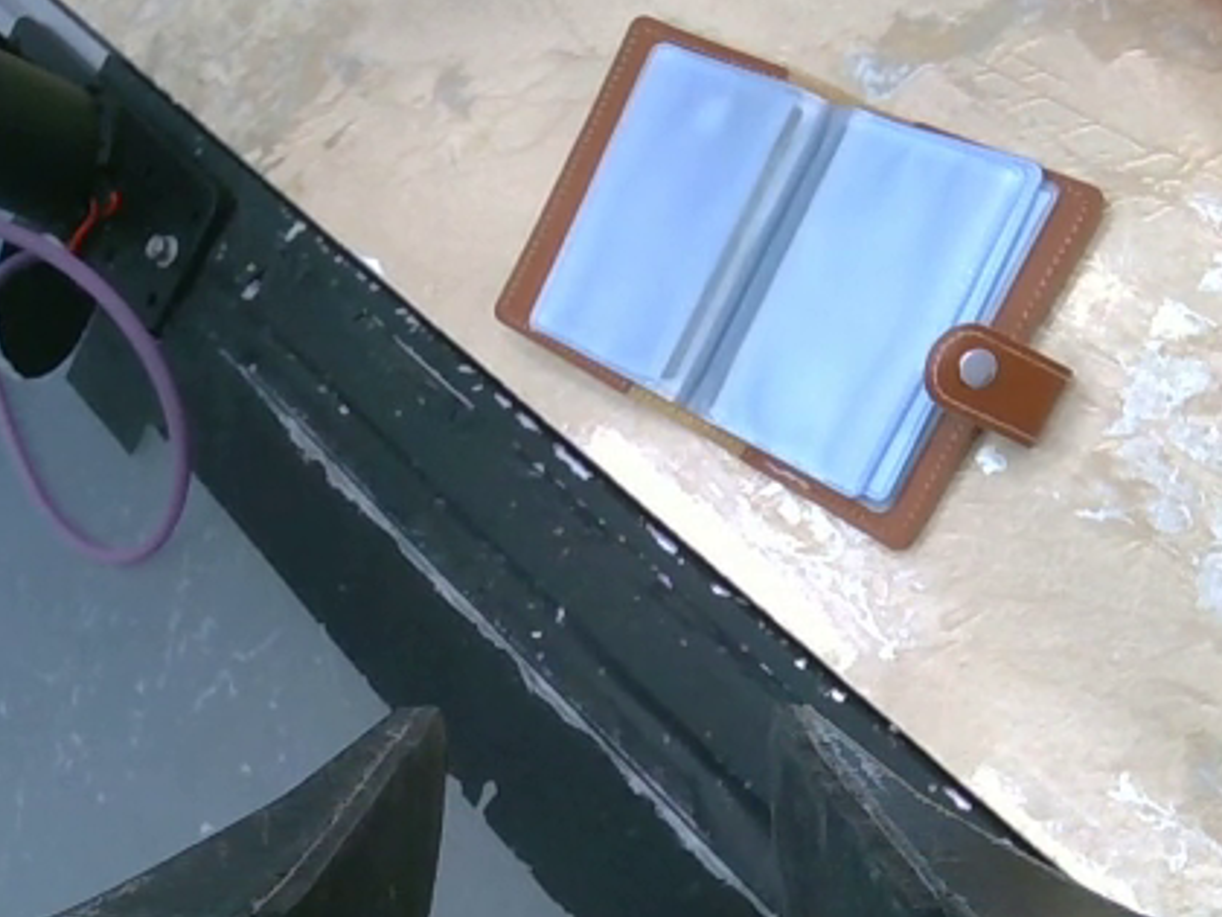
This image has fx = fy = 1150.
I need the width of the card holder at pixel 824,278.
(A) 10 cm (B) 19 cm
A
